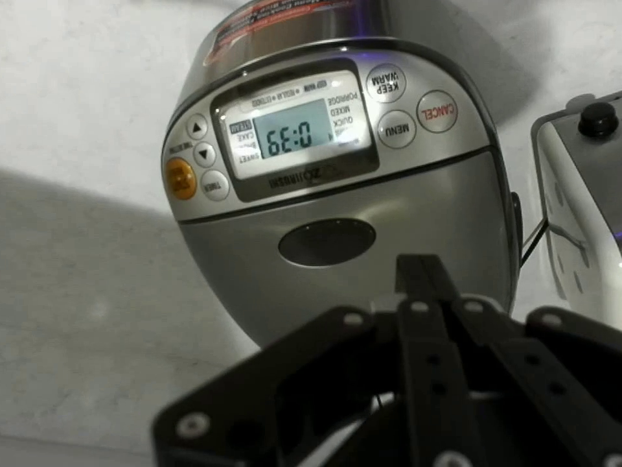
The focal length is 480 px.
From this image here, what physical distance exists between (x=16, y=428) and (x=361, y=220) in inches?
26.09

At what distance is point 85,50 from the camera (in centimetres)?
40.9

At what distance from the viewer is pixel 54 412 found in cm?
71.0

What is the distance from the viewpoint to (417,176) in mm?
258

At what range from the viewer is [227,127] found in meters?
0.272

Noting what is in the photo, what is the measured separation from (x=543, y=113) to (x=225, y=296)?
13.28 inches

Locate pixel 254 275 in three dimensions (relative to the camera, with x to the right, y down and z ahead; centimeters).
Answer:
(-3.6, 2.7, 30.7)

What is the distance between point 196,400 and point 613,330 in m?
0.096

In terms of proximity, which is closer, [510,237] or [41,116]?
[510,237]

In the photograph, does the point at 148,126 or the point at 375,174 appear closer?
the point at 375,174

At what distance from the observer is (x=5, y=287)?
0.673m

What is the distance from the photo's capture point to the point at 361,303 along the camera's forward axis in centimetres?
30.8

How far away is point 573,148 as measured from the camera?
39.1 cm

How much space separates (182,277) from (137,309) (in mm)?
116

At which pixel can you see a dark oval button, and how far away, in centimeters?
[328, 242], 28.0 centimeters

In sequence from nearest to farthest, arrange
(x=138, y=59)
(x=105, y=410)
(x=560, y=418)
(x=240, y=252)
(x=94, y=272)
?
1. (x=560, y=418)
2. (x=240, y=252)
3. (x=138, y=59)
4. (x=94, y=272)
5. (x=105, y=410)

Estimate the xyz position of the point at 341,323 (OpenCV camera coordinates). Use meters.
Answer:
(0.007, 0.022, 0.117)

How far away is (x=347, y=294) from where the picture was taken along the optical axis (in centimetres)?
30.3
